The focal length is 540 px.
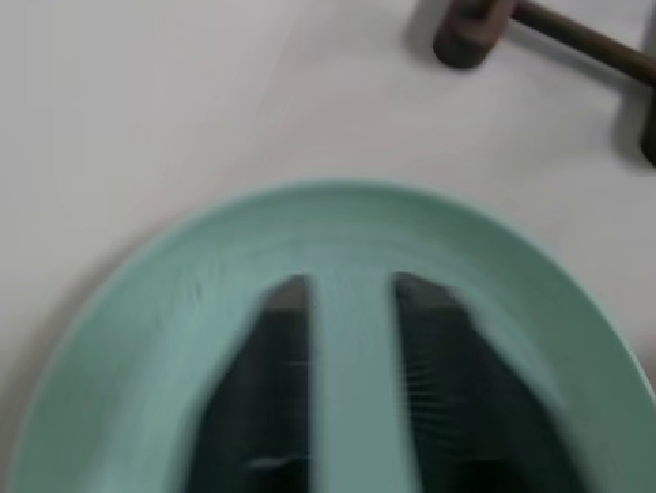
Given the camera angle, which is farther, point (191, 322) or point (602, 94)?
point (602, 94)

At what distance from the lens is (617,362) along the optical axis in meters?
0.17

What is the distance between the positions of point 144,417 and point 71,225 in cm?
6.7

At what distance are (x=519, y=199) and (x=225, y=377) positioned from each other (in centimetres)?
15.7

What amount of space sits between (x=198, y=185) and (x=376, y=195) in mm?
60

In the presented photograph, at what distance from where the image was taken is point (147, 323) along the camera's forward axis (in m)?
0.16

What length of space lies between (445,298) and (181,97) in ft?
0.46

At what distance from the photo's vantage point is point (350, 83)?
0.665ft

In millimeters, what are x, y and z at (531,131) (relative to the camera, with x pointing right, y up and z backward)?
(79, 45, -211)

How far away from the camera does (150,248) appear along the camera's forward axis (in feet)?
0.52

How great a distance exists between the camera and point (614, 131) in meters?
0.22

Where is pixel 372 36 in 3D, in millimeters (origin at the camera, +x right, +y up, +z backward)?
(17, 82, -210)

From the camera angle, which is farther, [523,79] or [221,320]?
[523,79]

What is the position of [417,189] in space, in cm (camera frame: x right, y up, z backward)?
(2.9, 1.8, -17.6)

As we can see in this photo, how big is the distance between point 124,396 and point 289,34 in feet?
0.47

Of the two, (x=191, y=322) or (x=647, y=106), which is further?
(x=647, y=106)

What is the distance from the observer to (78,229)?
0.17 metres

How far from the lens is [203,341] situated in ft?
0.53

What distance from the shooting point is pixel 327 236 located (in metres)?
0.17

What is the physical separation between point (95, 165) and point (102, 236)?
0.03m

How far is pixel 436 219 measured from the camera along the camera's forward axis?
177 millimetres
